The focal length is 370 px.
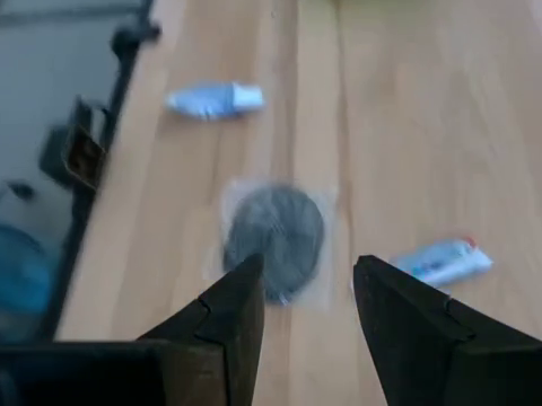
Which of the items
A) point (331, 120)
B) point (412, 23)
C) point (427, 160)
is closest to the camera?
point (427, 160)

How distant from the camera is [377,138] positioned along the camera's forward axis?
0.33 meters

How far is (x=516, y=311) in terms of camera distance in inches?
9.67

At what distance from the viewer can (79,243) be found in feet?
1.06

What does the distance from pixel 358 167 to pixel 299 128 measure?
0.07 metres

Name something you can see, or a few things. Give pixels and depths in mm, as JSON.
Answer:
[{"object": "dark grey disc", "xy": [276, 229], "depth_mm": 289}]

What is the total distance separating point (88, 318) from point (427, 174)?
298 millimetres

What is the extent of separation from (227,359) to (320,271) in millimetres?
225

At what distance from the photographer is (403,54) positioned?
0.36m

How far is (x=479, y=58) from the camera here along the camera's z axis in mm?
349

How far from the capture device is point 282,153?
0.33 m

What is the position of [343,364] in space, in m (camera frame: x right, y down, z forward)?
(0.050, 0.110, 0.247)

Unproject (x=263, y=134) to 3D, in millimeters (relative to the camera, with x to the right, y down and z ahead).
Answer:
(-7, -64, 346)

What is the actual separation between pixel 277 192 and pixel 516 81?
24.2cm

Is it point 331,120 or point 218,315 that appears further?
point 331,120

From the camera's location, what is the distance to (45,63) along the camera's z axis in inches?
69.09

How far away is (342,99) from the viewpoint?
0.35 metres

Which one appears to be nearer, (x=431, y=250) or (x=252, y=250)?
(x=431, y=250)
